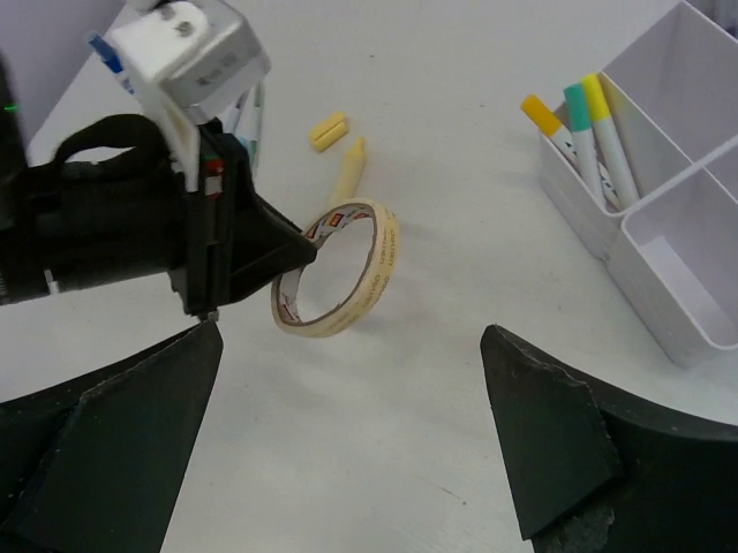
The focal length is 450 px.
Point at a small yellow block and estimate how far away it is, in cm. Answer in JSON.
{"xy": [326, 133], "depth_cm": 46.4}
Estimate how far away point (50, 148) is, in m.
0.654
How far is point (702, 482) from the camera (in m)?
0.054
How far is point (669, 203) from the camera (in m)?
0.280
